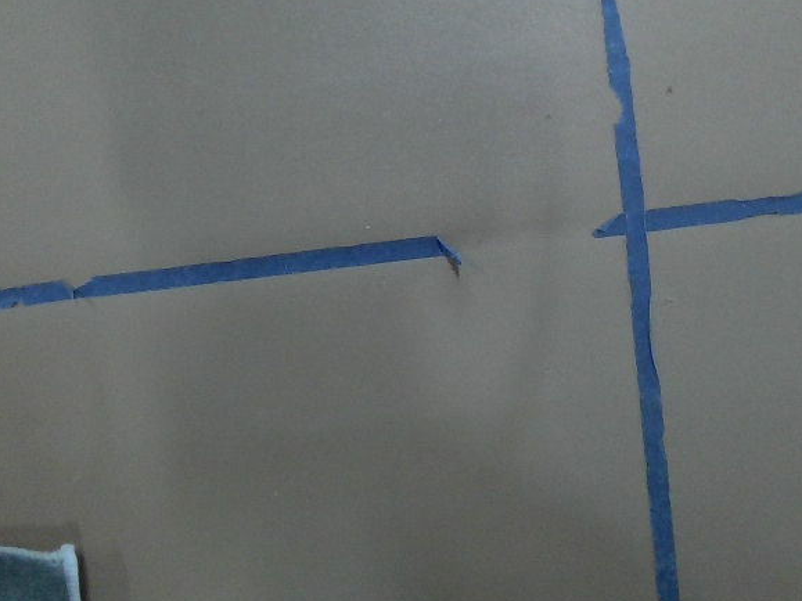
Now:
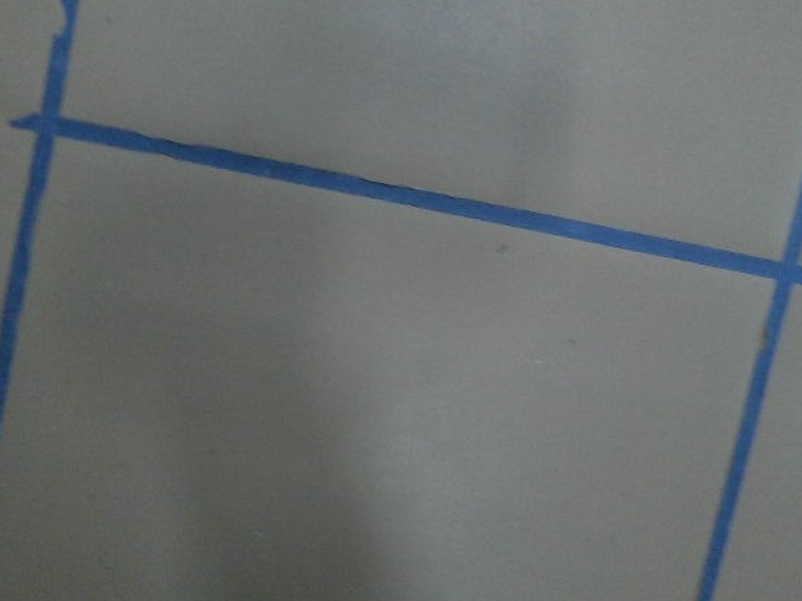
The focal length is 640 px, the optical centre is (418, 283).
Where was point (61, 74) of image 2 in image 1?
[635, 164]
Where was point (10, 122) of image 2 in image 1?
[595, 232]
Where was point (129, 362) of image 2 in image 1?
[794, 452]
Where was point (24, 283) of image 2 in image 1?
[657, 399]
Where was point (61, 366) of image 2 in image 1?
[722, 477]
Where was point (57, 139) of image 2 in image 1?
[649, 235]
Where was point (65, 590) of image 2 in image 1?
out of view
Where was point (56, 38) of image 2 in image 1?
[617, 128]
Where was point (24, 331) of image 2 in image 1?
[671, 451]
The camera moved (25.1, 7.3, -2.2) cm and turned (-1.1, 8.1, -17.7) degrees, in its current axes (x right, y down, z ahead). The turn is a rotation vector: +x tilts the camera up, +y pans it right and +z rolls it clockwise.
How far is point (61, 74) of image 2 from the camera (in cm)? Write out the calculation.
In image 1: (635, 164)
Lens distortion: small
With the camera's turn undone = (635, 164) rotated by (1.1, -8.1, 17.7) degrees = (566, 212)
Parallax in x = 566 − 61 = 505 px
Pixels from centre = 566 − 418 = 148 px
Depth = (focal length × move right − pixels from centre × move ahead) ÷ parallax = (640 × 25.1 − 148 × (-2.2)) ÷ 505 = (16064 − (-325.6)) ÷ 505 = 16389.6 ÷ 505 = 32.5 cm
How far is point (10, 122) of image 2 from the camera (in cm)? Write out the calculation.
In image 1: (595, 232)
Lens distortion: small
With the camera's turn undone = (595, 232) rotated by (1.1, -8.1, 17.7) degrees = (511, 263)
Parallax in x = 511 − 10 = 501 px
Pixels from centre = 511 − 418 = 93 px
Depth = (focal length × move right − pixels from centre × move ahead) ÷ parallax = (640 × 25.1 − 93 × (-2.2)) ÷ 501 = (16064 − (-204.6)) ÷ 501 = 16268.6 ÷ 501 = 32.5 cm
